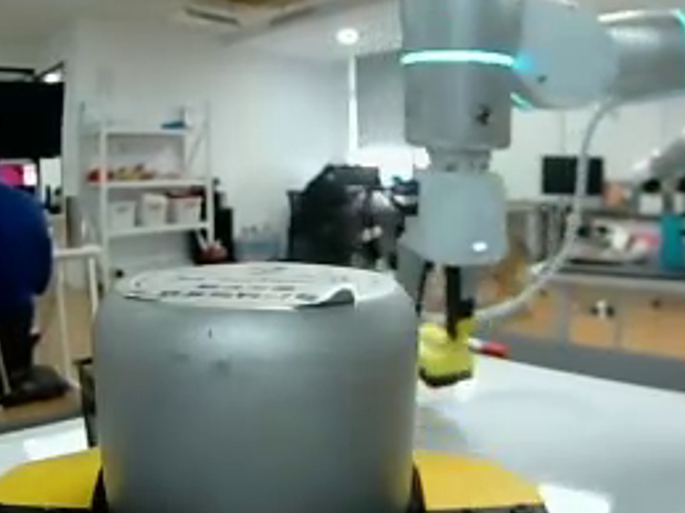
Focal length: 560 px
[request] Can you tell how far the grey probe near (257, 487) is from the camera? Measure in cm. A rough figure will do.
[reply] 7
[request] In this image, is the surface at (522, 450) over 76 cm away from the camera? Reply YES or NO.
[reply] NO
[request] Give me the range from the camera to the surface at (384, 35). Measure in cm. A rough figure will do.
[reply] 533
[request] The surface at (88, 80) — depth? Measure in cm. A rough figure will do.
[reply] 458
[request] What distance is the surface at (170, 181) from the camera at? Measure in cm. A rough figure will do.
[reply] 500
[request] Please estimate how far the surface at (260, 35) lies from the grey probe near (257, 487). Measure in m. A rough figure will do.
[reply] 5.64
